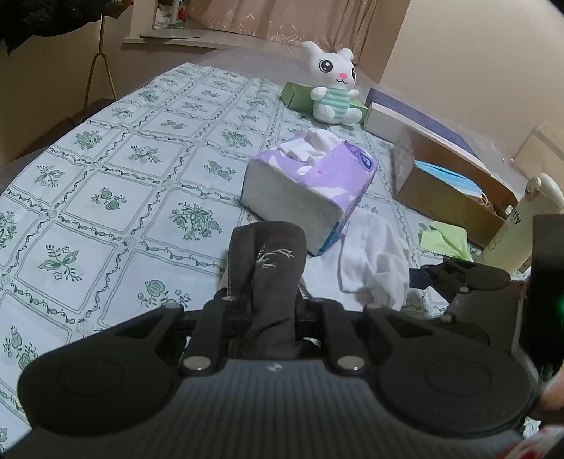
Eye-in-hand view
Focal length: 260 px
how far apart the dark sock @ x=267, y=261 and the bed @ x=105, y=169
The distance is about 0.241 metres.

Give me the depth of the bed @ x=105, y=169.
Estimated at 0.258 metres.

is the surface at x=276, y=39 further away than 0.8 metres from cam
yes

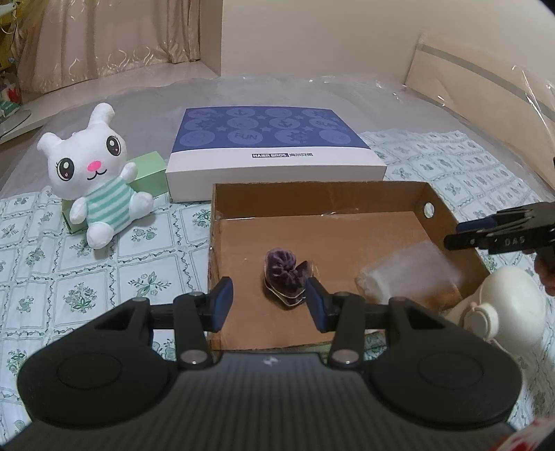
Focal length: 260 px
how far apart the open cardboard box @ x=312, y=198 and the rolled purple fuzzy sock @ x=286, y=274
The distance is about 0.138 metres.

Give me the depth of the rolled purple fuzzy sock @ x=286, y=274.
Estimated at 0.264 metres.

is the open cardboard box @ x=312, y=198 further away than 0.6 metres from cam
no

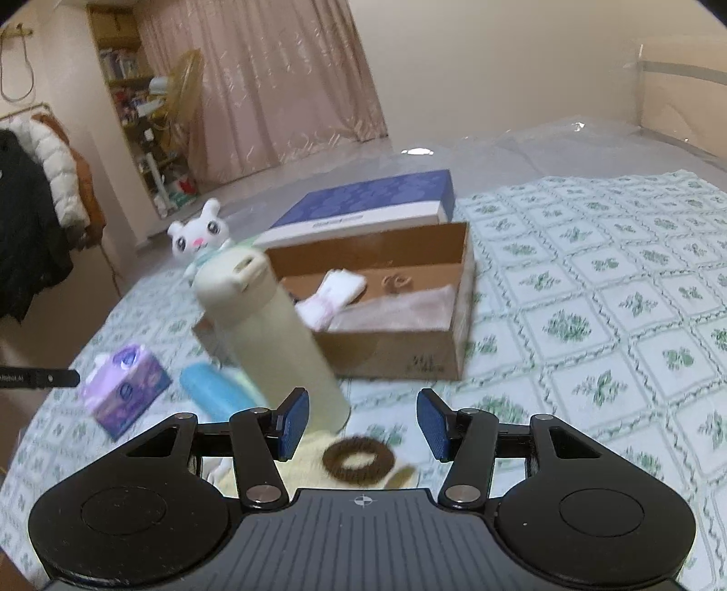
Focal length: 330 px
how far apart the yellow cloth @ x=309, y=464 and the cream bottle @ x=273, y=337
The distance is about 0.104 metres.

Give me the depth of the yellow cloth @ x=309, y=464.
Estimated at 0.247 metres.

is the cream bottle @ x=273, y=337 further away than 0.59 metres from cam
no

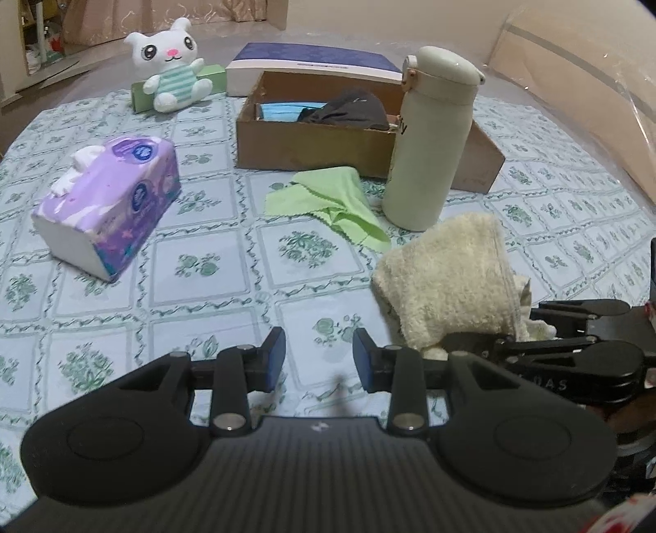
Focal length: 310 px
how far apart the surface at x=227, y=202 and the green cloth @ x=332, y=201
The distance is about 0.110 metres.

Give me the depth of the green cloth @ x=332, y=201.
Estimated at 0.315 metres.

is the dark garment @ x=348, y=111 further away than 0.1 metres from cam
yes

